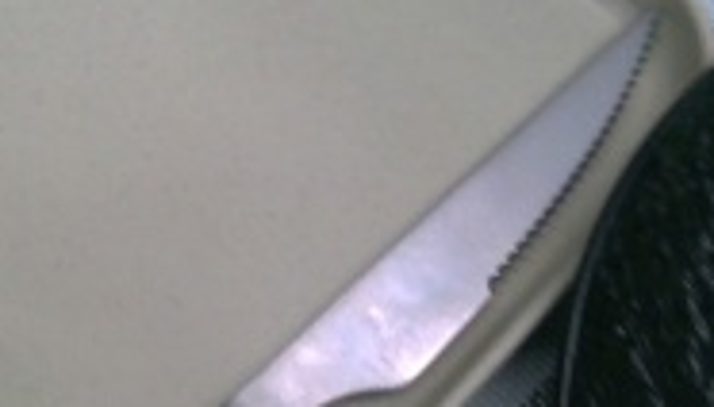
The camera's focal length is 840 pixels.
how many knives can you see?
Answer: There is one knife.
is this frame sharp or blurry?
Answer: Somewhat blurry.
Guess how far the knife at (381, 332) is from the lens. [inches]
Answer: About 6.4 in
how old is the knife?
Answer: I can't tell its age from the photo.
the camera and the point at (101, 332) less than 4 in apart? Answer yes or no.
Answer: No
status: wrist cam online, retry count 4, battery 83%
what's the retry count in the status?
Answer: The retry count is 4.
